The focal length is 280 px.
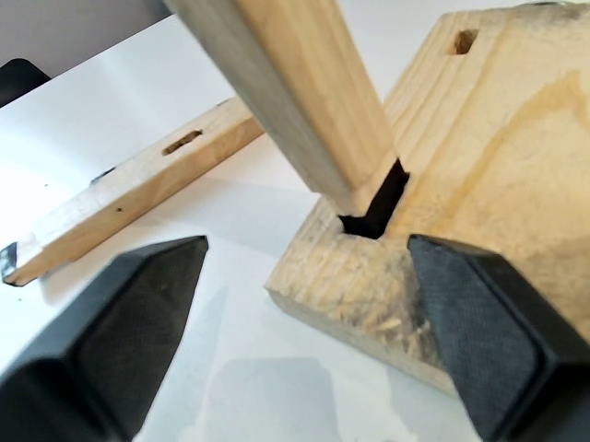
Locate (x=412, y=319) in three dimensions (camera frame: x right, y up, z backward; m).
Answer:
(0.035, -0.027, -0.087)

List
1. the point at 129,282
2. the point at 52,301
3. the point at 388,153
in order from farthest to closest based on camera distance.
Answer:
the point at 52,301 > the point at 388,153 > the point at 129,282

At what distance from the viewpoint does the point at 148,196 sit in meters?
0.19

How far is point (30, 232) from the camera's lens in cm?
17.6

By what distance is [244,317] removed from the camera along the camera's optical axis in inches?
4.88

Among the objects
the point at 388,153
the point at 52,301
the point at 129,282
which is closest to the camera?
the point at 129,282

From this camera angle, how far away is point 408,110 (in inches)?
5.49

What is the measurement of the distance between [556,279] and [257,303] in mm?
106

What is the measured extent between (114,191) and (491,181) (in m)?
0.21

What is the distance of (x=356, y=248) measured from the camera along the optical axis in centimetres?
10.6

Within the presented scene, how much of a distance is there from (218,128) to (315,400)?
7.08 inches

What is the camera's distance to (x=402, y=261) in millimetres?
98

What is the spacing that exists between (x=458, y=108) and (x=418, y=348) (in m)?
0.11

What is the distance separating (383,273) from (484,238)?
0.116 ft

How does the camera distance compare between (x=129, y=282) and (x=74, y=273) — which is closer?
(x=129, y=282)

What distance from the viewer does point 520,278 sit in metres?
0.06

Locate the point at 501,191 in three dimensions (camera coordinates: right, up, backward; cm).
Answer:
(7.3, 1.5, -10.2)

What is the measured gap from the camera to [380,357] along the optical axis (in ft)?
0.32

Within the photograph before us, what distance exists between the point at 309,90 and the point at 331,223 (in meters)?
0.06

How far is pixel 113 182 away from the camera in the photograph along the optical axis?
0.19 metres

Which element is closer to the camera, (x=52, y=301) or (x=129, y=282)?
(x=129, y=282)

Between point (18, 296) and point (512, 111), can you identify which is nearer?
point (512, 111)

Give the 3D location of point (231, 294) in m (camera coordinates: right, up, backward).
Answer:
(-0.032, -0.028, -0.133)
